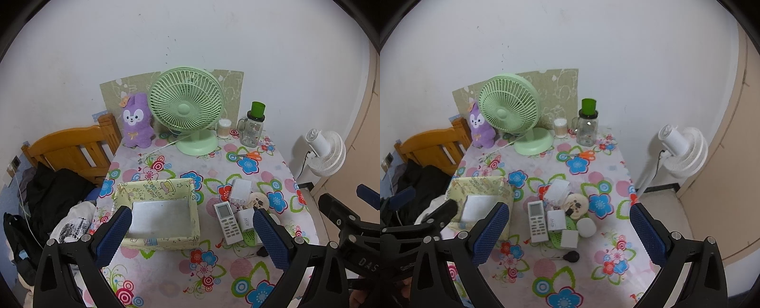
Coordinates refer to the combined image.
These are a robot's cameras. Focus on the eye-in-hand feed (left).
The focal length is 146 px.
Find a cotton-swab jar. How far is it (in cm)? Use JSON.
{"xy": [224, 128], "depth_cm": 58.4}
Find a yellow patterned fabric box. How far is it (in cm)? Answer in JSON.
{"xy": [155, 188], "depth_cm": 36.7}
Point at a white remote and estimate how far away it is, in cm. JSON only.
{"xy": [226, 222], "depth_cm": 35.1}
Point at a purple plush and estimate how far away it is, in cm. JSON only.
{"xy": [136, 123], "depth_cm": 52.2}
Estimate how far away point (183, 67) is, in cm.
29.8
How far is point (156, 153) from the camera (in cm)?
56.7
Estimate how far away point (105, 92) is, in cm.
49.0
